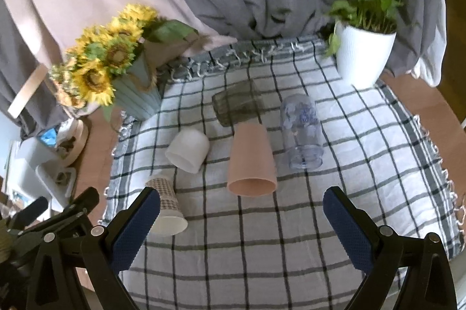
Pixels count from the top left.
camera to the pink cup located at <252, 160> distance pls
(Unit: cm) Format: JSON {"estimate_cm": 28}
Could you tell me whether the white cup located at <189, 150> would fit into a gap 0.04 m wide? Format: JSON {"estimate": false}
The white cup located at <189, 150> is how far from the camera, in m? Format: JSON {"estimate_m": 0.33}
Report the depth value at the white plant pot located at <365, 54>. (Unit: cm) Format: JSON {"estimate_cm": 32}
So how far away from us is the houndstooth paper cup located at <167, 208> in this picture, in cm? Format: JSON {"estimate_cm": 27}
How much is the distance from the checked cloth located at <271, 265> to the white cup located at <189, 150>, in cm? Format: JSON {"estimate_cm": 23}
